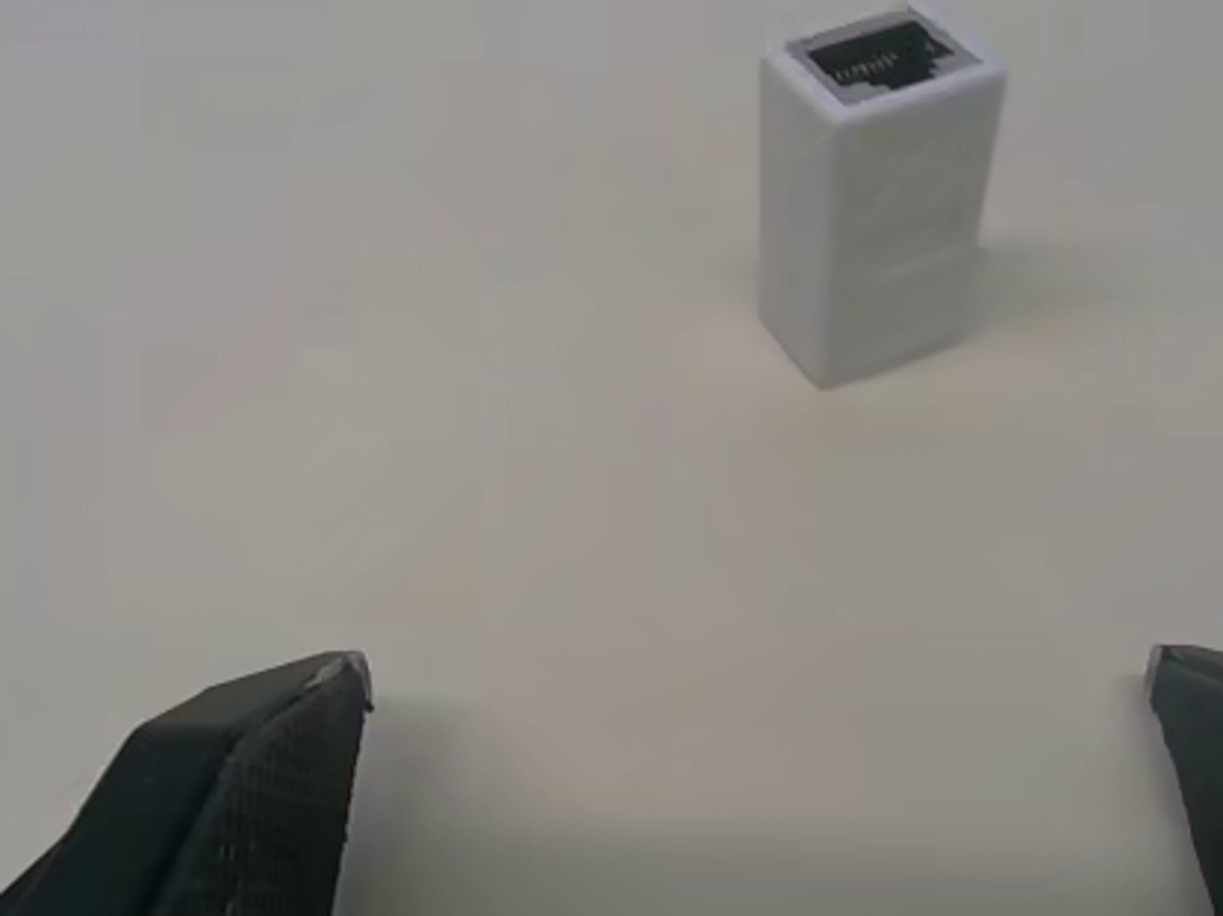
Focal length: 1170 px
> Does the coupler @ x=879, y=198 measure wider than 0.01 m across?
Yes.
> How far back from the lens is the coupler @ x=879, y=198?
Approximately 11.5 cm.
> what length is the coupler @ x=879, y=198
Approximately 3.8 cm.
